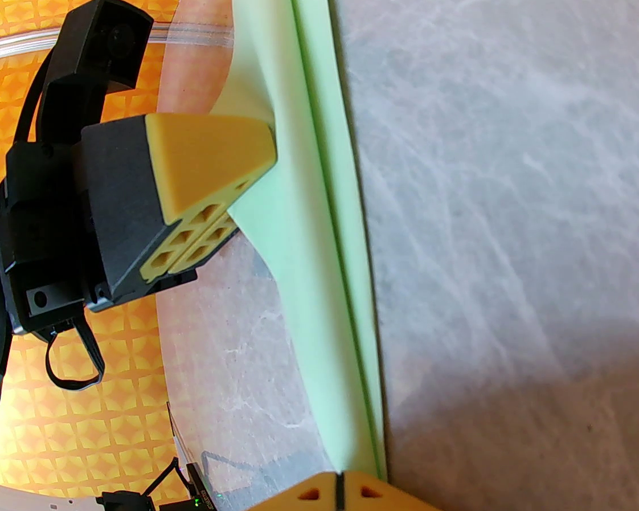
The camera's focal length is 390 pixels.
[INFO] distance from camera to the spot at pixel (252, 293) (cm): 15.5
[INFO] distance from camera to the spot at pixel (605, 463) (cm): 3.6
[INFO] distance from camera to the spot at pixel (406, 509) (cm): 6.5
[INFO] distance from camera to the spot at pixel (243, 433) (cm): 19.4
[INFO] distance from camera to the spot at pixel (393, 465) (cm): 8.0
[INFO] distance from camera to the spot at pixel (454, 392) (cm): 6.3
